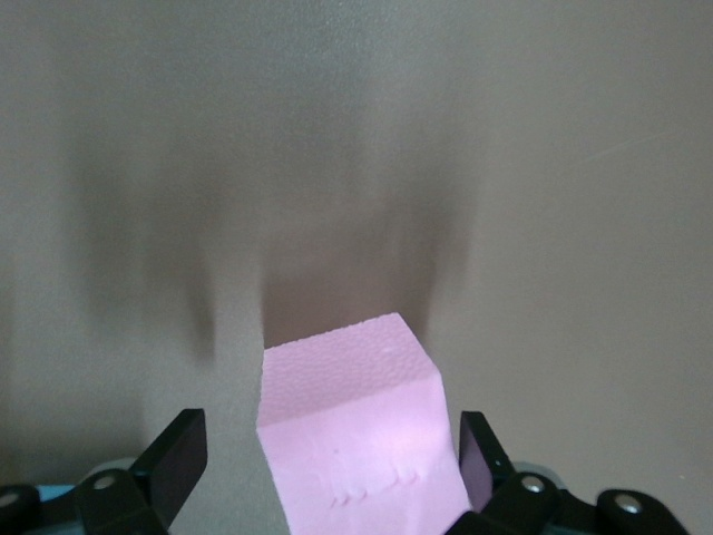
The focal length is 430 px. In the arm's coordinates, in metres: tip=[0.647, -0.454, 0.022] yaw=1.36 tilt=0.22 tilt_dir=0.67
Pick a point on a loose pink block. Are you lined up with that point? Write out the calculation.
Loose pink block: pixel (351, 435)
Where the gripper would land: (332, 435)
Error right in the image ≈ 0.003 m
Error up in the image ≈ 0.019 m
Image right, in the arm's axes = (cos(yaw), sin(yaw)) = (cos(1.36), sin(1.36)) = (0.209, 0.978)
Image up, in the arm's axes = (-sin(yaw), cos(yaw)) = (-0.978, 0.209)
Move = error right × image right + error up × image up = 0.003 × (0.209, 0.978) + 0.019 × (-0.978, 0.209) = (-0.018, 0.007) m
Goal = tip + move = (0.647, -0.454) + (-0.018, 0.007) = (0.629, -0.447) m
Length of the move = √((-0.018)² + 0.007²) = 0.019 m
Lined up (within 0.02 m)? 0.019 < 0.02, so yes
